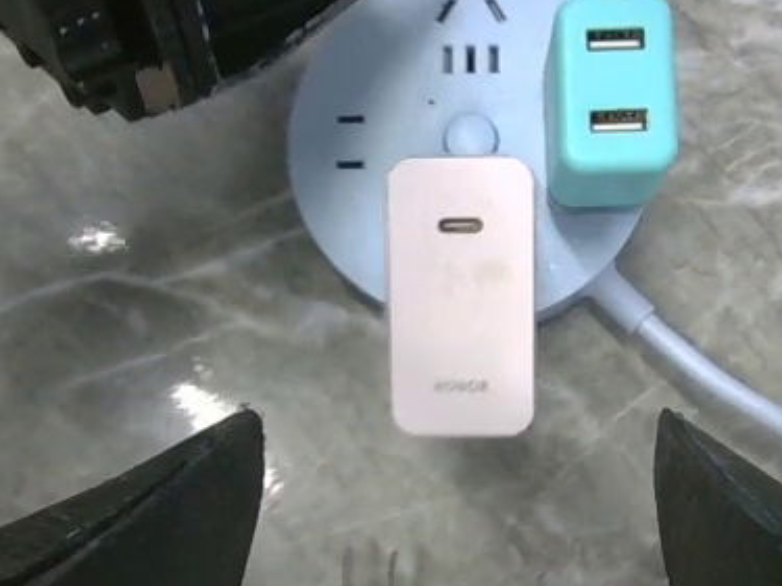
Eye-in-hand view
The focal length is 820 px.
Question: From which side of the photo should a sideways-moving cover start so that the round blue socket hub stays visible longer than the plug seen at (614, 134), left or right? Answer in JSON.
Answer: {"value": "right"}

Question: After rotating this photo by 360 degrees, is the round blue socket hub to the left or right of the plug? Answer in JSON.
Answer: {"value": "left"}

